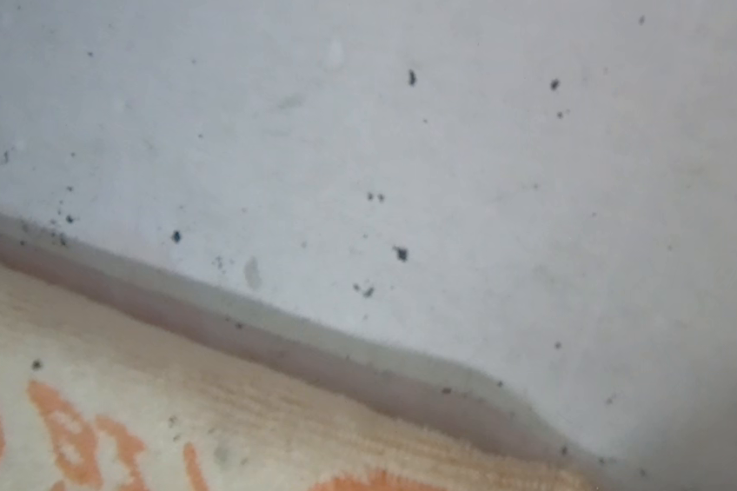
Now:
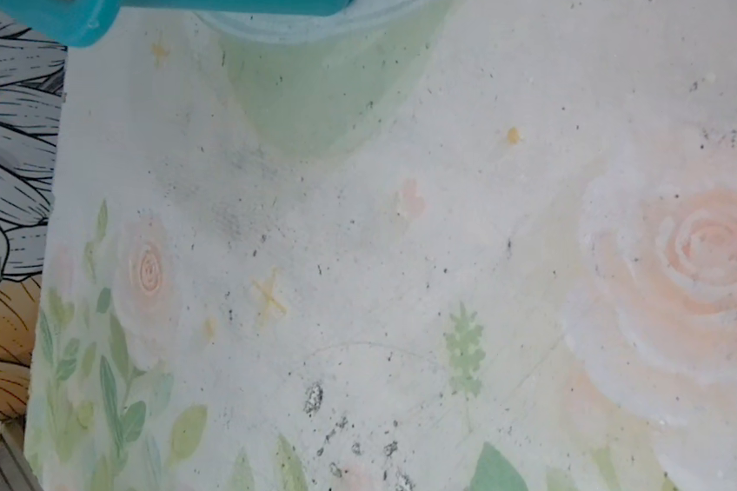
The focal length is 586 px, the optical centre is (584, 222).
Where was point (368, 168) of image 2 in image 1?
out of view
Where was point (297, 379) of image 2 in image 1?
out of view
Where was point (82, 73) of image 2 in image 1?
out of view
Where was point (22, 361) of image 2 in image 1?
out of view
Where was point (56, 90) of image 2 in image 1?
out of view
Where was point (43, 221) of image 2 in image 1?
out of view
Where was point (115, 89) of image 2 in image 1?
out of view
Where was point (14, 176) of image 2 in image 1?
out of view
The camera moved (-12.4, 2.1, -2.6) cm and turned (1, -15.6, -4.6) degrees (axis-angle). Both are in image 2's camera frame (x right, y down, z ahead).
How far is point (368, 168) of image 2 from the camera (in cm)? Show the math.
In image 1: out of view, so can't triangulate
Depth by eye ≈ 27.0 cm
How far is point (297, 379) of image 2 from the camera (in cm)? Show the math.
In image 1: out of view, so can't triangulate
Depth by eye ≈ 30.1 cm
